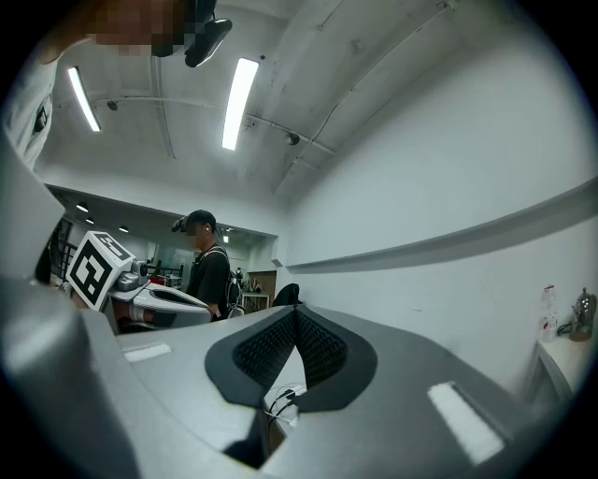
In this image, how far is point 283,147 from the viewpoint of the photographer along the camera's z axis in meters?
2.091

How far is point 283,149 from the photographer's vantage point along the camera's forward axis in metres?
2.128

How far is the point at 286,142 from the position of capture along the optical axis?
1586 mm

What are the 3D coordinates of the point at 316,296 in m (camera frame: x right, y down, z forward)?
(0.237, 0.894, 2.001)

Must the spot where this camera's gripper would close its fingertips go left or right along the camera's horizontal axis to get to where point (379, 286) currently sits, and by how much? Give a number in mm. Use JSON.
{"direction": "right", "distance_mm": 746}

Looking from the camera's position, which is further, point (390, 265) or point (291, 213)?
point (291, 213)

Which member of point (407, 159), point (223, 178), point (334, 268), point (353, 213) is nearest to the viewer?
point (407, 159)

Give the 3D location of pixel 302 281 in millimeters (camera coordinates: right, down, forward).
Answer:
(32, 797, 2437)

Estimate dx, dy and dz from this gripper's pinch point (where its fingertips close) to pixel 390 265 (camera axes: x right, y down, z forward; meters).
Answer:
(0.814, 0.205, 1.019)

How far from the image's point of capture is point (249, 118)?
1.506m

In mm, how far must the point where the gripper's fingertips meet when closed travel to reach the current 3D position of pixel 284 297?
2085

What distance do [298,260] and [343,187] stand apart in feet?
4.511

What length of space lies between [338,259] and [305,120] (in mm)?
1900

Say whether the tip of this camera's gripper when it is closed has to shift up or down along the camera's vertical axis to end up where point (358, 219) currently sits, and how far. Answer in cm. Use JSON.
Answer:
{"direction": "up", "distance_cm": 23.0}

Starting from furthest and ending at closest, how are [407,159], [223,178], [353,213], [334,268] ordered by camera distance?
[223,178], [334,268], [353,213], [407,159]

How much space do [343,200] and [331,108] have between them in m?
1.213

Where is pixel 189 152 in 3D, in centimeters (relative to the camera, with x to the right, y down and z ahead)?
(-215.8, -162.2, 205.3)

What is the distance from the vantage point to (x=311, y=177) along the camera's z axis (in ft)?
8.297

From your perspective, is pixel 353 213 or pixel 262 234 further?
pixel 262 234

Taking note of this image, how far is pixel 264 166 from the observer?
258.1 cm

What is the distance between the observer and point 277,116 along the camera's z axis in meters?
1.540

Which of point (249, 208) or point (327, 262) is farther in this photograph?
point (249, 208)

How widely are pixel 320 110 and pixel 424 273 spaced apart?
209.6cm

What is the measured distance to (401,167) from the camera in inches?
39.26

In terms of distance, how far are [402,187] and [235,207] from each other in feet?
9.202

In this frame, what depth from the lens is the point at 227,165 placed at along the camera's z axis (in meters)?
2.482

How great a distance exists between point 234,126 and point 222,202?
1.634 meters
